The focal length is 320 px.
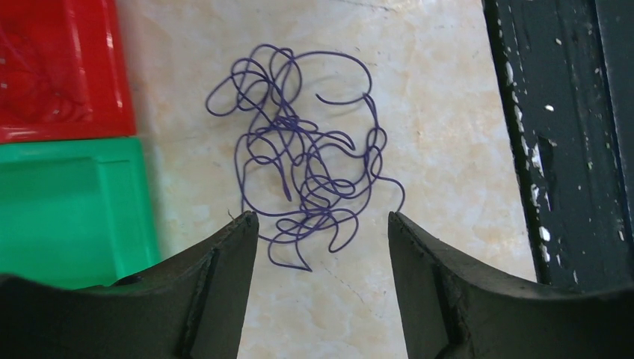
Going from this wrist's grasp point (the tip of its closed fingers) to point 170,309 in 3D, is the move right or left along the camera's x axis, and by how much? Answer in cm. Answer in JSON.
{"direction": "left", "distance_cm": 3.1}

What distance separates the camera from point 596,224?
24.3 cm

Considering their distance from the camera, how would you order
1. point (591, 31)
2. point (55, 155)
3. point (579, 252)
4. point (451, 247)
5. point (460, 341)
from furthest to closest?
point (579, 252) > point (591, 31) > point (55, 155) > point (451, 247) > point (460, 341)

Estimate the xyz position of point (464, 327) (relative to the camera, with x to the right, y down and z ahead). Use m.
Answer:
(0.030, 0.032, 0.069)

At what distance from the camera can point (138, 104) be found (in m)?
0.251

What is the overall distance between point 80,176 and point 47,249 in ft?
0.233

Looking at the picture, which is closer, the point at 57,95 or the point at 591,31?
the point at 591,31

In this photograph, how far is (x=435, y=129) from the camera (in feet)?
0.796

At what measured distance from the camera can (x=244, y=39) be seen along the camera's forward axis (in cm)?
24.0

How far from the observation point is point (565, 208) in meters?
0.243

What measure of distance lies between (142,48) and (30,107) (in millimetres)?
102

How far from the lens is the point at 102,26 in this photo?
21.1cm

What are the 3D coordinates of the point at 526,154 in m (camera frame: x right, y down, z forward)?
(0.154, -0.019, 0.241)

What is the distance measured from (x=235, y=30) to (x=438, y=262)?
0.224m

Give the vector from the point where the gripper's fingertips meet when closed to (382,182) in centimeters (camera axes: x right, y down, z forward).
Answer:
(4.6, -1.7, 10.1)

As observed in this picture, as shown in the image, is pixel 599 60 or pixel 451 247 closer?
pixel 451 247

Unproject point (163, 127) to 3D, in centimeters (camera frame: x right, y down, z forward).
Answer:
(-12.5, -4.1, 25.3)

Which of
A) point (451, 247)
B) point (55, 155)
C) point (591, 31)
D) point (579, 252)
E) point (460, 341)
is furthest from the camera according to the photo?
point (579, 252)

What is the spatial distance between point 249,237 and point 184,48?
18.2 cm

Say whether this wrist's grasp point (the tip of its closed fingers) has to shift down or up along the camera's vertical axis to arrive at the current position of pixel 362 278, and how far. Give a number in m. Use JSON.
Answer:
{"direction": "down", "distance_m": 0.061}

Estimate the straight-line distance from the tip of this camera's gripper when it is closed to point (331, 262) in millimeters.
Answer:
121

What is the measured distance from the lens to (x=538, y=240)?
24.9 cm

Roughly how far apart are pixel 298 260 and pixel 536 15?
0.251 m

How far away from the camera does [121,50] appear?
22.2cm

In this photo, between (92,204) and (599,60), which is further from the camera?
(92,204)

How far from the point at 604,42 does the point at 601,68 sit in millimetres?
17

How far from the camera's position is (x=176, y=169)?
0.256 meters
